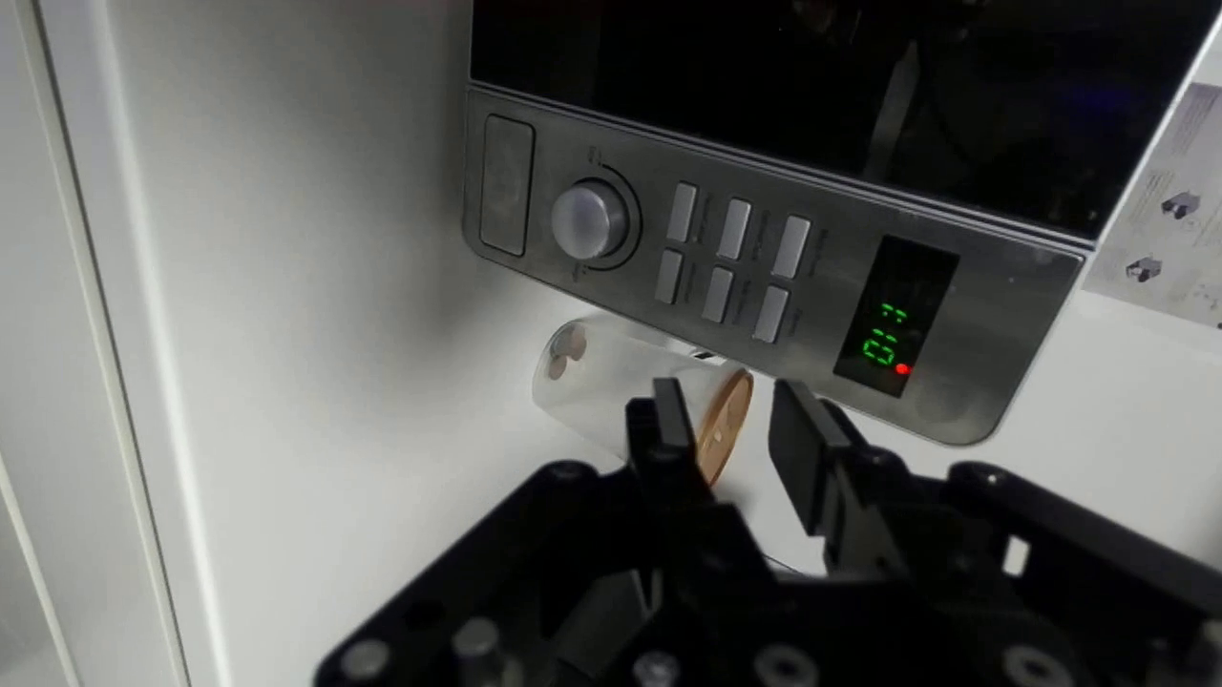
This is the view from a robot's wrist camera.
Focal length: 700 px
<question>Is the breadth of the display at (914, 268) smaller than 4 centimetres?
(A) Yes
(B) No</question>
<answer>A</answer>
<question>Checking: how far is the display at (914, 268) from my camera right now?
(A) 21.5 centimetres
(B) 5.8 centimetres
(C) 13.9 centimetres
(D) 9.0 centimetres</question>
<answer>A</answer>
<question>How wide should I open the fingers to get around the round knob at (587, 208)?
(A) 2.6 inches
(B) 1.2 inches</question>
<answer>B</answer>
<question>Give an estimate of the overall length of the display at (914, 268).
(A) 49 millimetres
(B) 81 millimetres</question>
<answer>A</answer>
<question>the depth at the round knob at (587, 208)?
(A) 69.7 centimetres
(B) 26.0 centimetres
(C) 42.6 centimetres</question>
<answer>B</answer>
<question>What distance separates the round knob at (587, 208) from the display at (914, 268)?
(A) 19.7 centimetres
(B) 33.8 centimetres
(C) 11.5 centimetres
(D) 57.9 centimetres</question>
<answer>C</answer>
